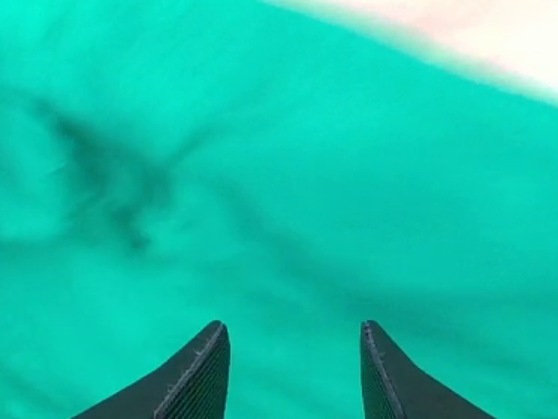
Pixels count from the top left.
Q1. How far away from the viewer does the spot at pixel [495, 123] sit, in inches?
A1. 7.7 inches

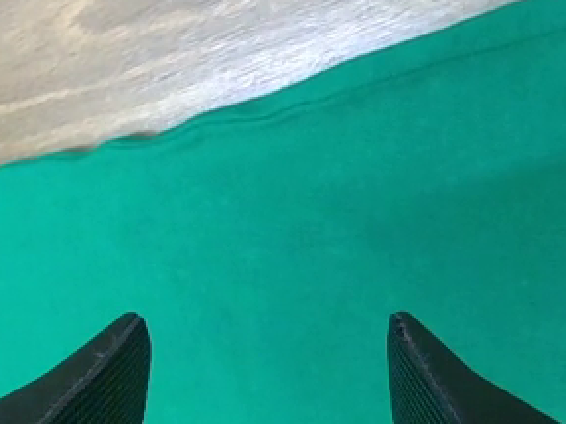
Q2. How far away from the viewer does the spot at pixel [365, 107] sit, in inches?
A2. 8.2 inches

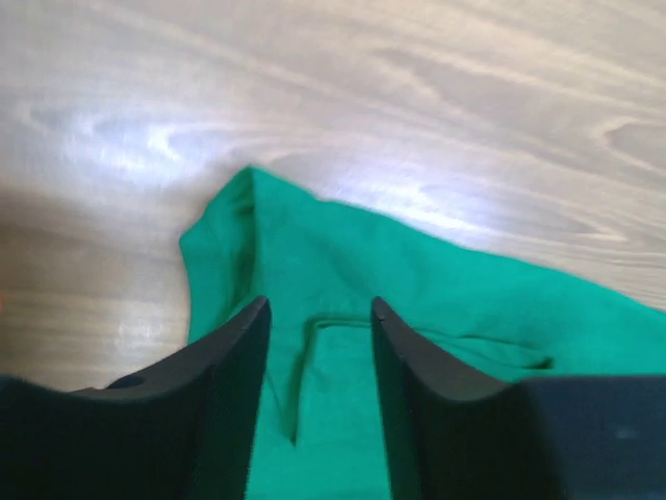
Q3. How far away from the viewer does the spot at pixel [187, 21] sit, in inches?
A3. 8.3 inches

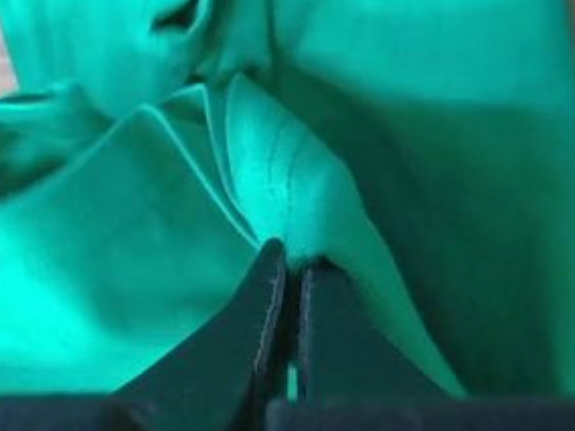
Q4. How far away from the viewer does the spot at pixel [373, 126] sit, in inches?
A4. 7.8 inches

